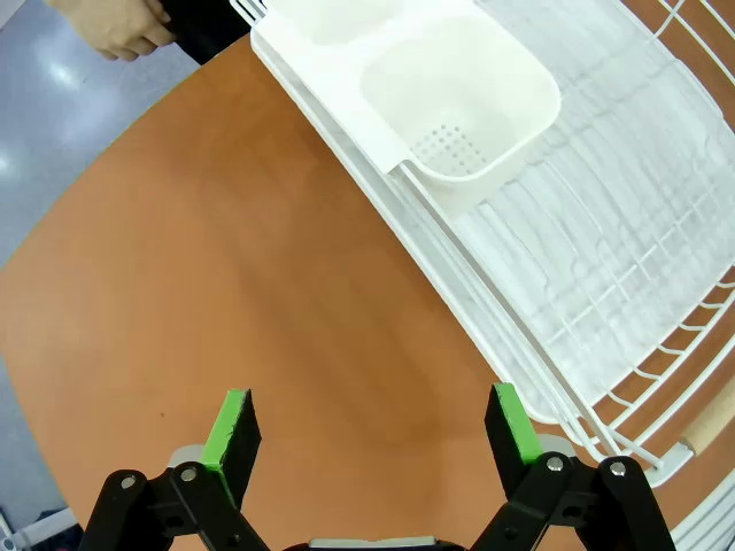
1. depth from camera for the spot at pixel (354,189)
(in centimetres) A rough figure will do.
31
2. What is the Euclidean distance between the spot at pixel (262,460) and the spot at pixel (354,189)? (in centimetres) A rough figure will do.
22
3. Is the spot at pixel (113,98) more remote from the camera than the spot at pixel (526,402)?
Yes
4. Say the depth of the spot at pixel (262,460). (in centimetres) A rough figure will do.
29
